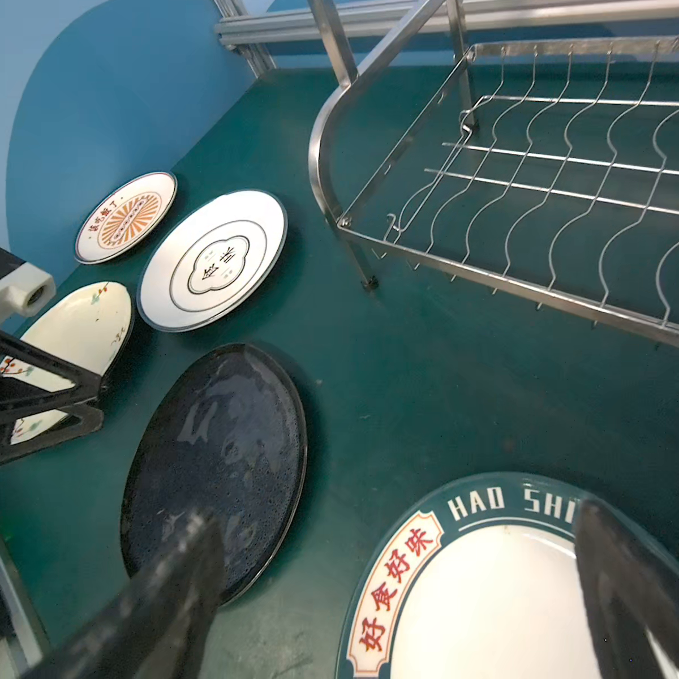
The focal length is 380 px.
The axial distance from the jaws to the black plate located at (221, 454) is 188 mm.
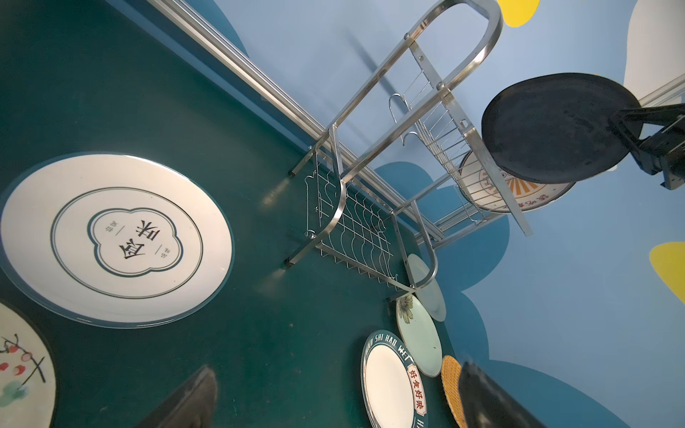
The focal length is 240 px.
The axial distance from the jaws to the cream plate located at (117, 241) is 160 mm.
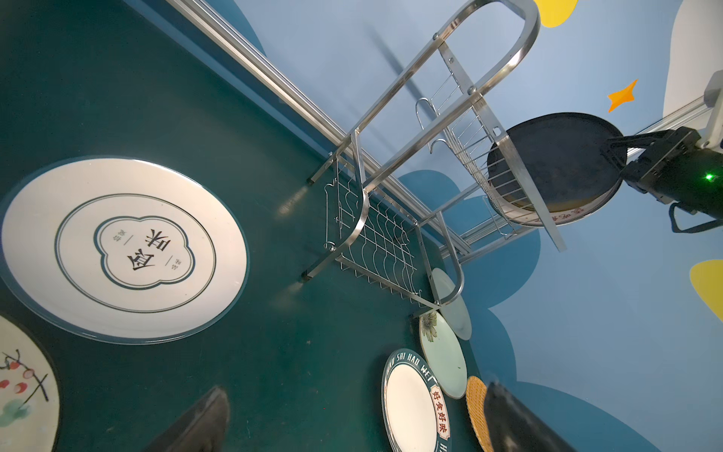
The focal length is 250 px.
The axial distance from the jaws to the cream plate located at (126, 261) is 153 mm.
